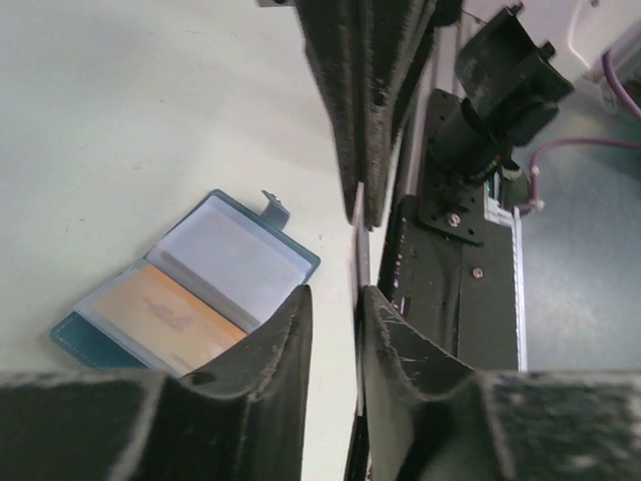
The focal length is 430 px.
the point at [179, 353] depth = 0.264 meters
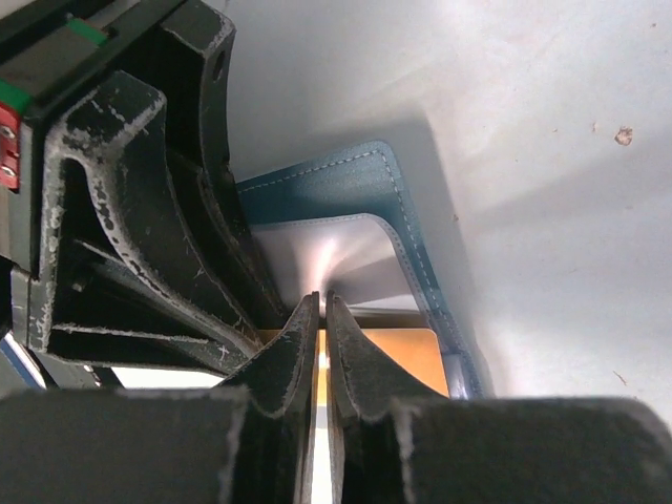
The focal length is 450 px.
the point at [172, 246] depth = 0.109 meters
